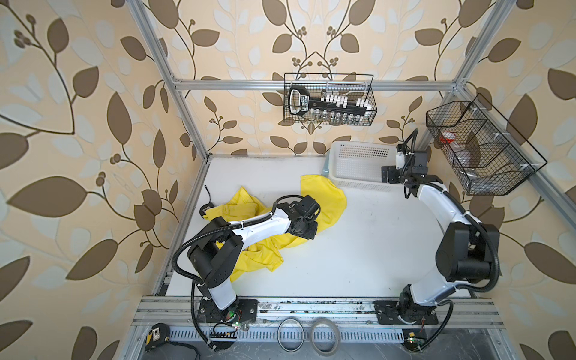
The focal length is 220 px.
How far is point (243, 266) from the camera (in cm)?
80.4
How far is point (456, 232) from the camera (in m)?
0.463
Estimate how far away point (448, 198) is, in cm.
56.3
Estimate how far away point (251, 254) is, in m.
0.819
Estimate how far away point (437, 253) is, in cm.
52.3
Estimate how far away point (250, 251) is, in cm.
82.7
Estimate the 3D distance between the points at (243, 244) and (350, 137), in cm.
89.0
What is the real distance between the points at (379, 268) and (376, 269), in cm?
1.3
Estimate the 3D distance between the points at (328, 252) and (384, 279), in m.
0.229
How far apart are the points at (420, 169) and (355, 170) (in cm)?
47.7
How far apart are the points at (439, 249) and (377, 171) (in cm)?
68.8
